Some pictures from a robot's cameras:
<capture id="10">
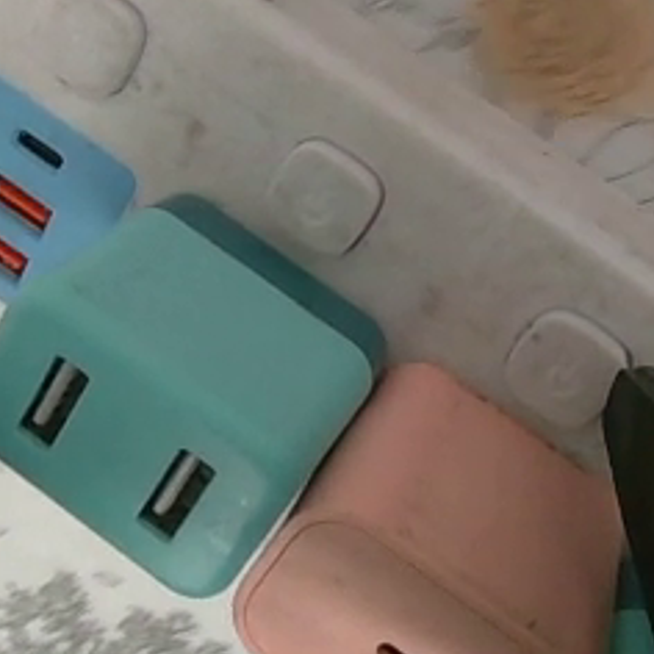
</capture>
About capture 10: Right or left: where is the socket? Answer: Left.
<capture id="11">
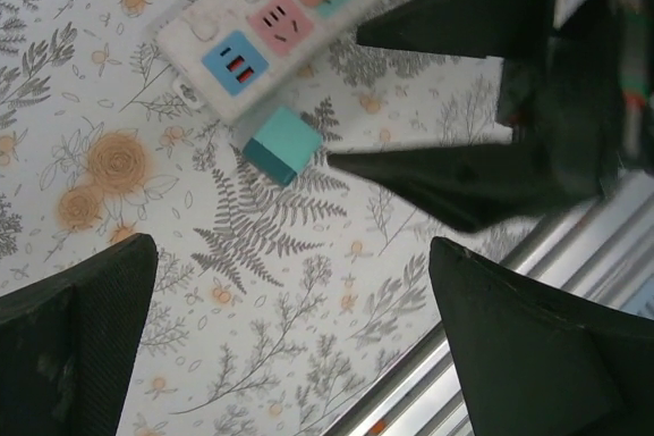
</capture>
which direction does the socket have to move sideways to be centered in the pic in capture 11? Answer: Right.
